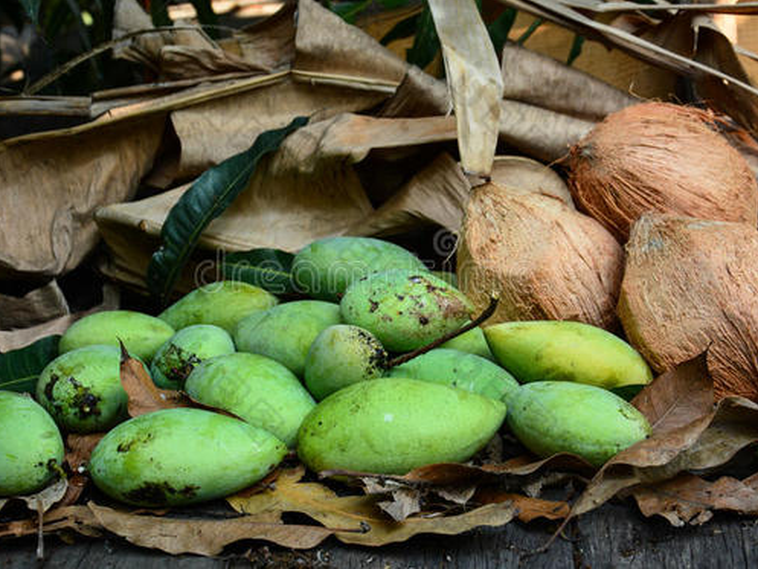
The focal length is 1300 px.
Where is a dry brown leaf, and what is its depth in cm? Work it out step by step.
Position in the image: (359, 513)
Endpoints: (231, 498), (511, 519)
Span in pixels = √((511 − 231)² + (519 − 498)²) = 281 px
Actual span ≈ 14.4 cm
Distance = focal length × actual span ÷ span in pixels = 1300 × 14.4 ÷ 281 = 66.6 cm
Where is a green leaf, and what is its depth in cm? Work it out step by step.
Position in the image: (206, 208)
Endpoints: (148, 289), (298, 116)
Span in pixels = √((298 − 148)² + (289 − 116)²) = 229 px
Actual span ≈ 16.1 cm
Distance = focal length × actual span ÷ span in pixels = 1300 × 16.1 ÷ 229 = 91.4 cm
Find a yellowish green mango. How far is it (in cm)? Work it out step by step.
Position in the image: (397, 426)
Endpoints: (299, 437), (505, 414)
Span in pixels = √((505 − 299)² + (437 − 414)²) = 207 px
Actual span ≈ 10.9 cm
Distance = focal length × actual span ÷ span in pixels = 1300 × 10.9 ÷ 207 = 68.5 cm
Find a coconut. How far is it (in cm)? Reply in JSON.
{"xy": [716, 302], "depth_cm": 74.5}
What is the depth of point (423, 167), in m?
0.977
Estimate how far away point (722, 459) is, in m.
0.681
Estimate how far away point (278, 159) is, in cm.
97.6
